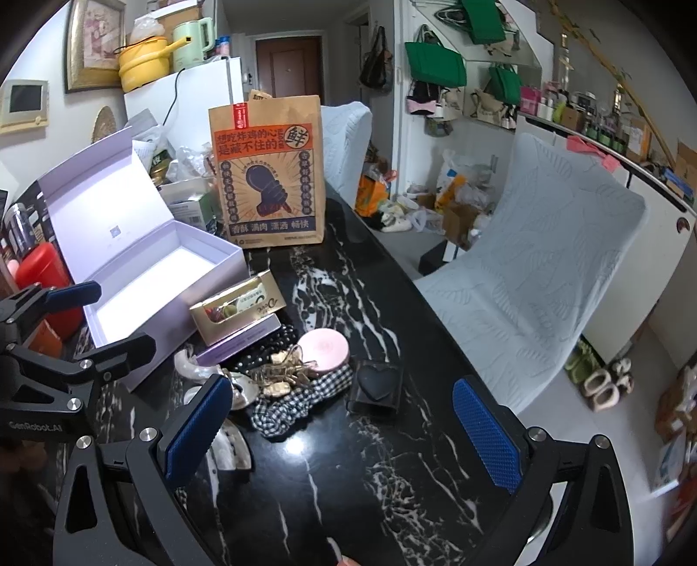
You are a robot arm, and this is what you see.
1. If you pull the lilac gift box at <153, 266> toward the centre of the photo, on which side of it are you, left or right?
a: right
b: left
a: right
2. Is it a mistake to try to cover the black heart case at <376, 388> with a cloth cut exactly to the outline of the brown paper bag at <267, 142>?
a: no
b: yes
a: no
3. A tally swapped the sizes of the two items. Which item, the brown paper bag at <267, 142> or the black heart case at <376, 388>, did it record as the small one?
a: the brown paper bag
b: the black heart case
a: the brown paper bag
